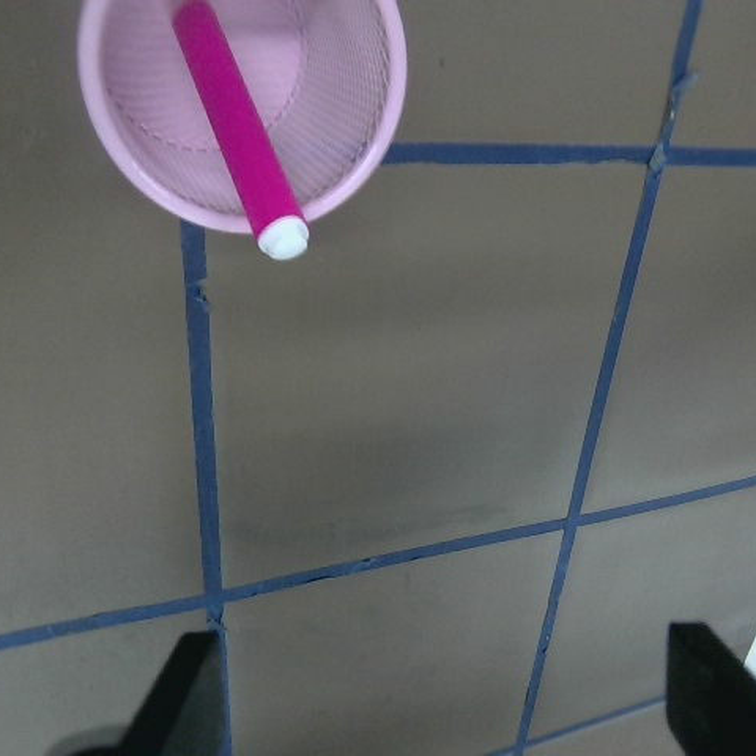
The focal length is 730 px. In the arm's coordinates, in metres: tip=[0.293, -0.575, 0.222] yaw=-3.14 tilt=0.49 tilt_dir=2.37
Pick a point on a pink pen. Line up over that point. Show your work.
Pink pen: pixel (279, 227)
Going straight down, the gripper lands at: (245, 321)
Gap right in the picture ≈ -0.007 m (measured parallel to the ground, though from here the point appears right of the landing spot)
Gap up in the picture ≈ 0.072 m
Picture right, in the arm's axes = (cos(yaw), sin(yaw)) = (cos(-3.14), sin(-3.14)) = (-1.000, -0.002)
Picture up, in the arm's axes = (-sin(yaw), cos(yaw)) = (0.002, -1.000)
Move = gap right * picture right + gap up * picture up = -0.007 * (-1.000, -0.002) + 0.072 * (0.002, -1.000) = (0.007, -0.072) m
Goal = tip + move = (0.293, -0.575) + (0.007, -0.072) = (0.300, -0.647) m
Distance to move = sqrt(0.007^2 + (-0.072)^2) = 0.072 m
Lined up before moving (within 0.02 m)? 0.072 >= 0.02, so no
